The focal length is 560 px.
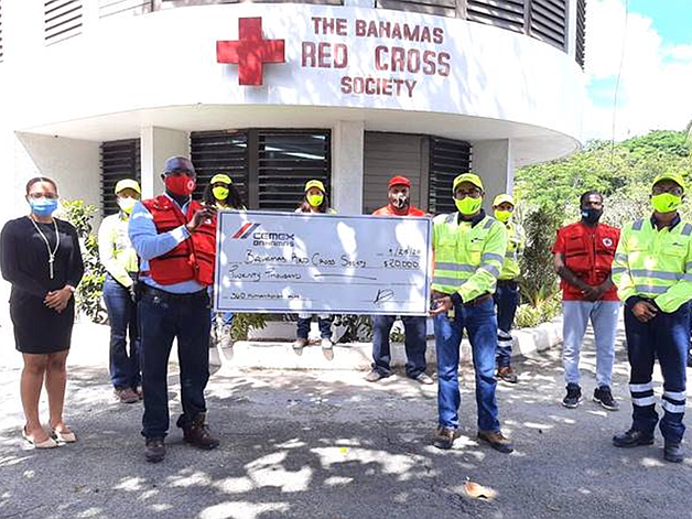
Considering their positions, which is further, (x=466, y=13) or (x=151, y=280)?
(x=466, y=13)

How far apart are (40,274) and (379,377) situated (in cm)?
343

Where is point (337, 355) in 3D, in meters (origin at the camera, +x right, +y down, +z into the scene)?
(-0.09, 1.09, 6.38)

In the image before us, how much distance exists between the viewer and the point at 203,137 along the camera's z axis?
29.2 ft

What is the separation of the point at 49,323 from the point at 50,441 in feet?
2.93

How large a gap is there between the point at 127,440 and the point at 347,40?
4.98 m

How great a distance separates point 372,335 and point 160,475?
10.1 ft

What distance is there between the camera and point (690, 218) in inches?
904

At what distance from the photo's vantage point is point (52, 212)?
13.5 feet

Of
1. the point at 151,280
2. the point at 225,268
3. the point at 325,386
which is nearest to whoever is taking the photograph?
the point at 151,280

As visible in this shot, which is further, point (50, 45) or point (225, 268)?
point (50, 45)

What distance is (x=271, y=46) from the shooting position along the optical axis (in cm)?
662

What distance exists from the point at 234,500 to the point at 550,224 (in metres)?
6.61

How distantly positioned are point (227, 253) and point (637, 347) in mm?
3304

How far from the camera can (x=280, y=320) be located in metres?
7.04

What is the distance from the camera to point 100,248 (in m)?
5.05

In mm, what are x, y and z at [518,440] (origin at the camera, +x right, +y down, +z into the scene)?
(1344, 1408, 4391)

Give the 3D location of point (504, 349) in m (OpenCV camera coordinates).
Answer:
(1.70, 0.97, 6.07)

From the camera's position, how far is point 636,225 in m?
4.34

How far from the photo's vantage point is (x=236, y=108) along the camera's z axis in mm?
7047

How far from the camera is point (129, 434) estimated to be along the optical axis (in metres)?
4.41

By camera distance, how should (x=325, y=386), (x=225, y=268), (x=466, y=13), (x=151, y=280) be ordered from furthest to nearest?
(x=466, y=13)
(x=325, y=386)
(x=225, y=268)
(x=151, y=280)

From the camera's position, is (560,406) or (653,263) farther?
(560,406)
